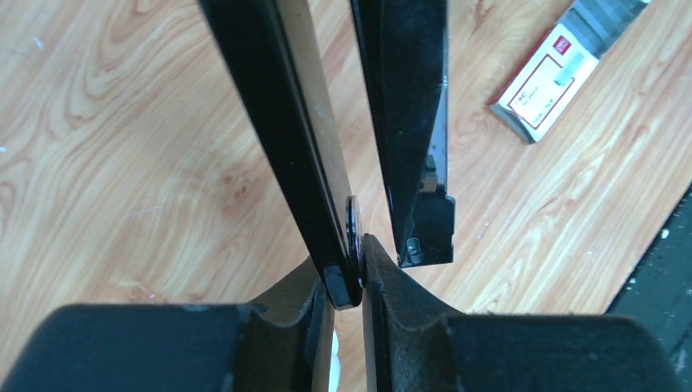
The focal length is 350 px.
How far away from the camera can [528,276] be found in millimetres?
251

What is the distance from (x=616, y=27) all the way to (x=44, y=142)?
368mm

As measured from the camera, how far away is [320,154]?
2.61 inches

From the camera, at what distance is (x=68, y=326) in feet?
0.108

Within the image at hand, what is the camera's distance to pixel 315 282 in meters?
0.092

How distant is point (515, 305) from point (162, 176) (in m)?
0.253

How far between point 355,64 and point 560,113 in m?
0.146

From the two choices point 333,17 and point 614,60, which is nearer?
point 333,17

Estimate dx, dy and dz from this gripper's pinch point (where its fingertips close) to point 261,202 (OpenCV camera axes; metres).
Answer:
(-0.056, -0.016, 0.074)

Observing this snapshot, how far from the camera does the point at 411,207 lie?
0.333 feet

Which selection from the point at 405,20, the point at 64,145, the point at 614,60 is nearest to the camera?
the point at 405,20

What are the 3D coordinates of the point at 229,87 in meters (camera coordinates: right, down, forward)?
(-0.075, -0.068, 0.215)

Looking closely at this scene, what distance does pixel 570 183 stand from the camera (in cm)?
24.9

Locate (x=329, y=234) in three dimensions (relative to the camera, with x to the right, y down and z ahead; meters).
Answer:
(-0.005, 0.008, 0.079)

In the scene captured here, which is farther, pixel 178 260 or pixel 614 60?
pixel 614 60

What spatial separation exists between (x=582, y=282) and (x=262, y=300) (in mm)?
261

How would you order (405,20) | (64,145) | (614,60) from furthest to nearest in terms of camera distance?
(614,60)
(64,145)
(405,20)

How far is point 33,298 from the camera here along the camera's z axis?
8.36 inches

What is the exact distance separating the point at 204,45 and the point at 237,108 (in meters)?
0.041

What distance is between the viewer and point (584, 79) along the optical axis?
0.230 m

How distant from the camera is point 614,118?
0.813 feet

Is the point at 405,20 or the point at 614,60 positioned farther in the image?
the point at 614,60

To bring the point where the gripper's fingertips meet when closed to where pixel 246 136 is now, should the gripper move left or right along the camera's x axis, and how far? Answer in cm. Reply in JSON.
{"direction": "left", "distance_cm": 6.5}

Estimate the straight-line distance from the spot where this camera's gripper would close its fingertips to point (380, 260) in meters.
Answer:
0.040

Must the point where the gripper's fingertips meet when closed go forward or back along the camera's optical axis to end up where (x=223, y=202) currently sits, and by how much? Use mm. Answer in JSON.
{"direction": "forward", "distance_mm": 72}

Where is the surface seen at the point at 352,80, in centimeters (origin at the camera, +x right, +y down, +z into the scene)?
(0.0, -7.5, 22.3)

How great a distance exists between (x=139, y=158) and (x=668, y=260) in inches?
14.83
